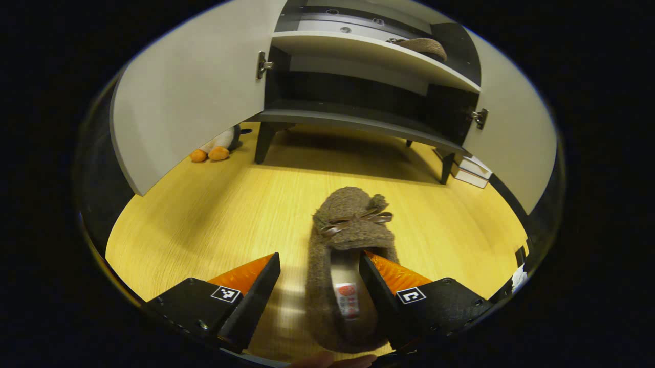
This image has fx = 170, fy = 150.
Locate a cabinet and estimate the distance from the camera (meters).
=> (358, 87), 0.421 m
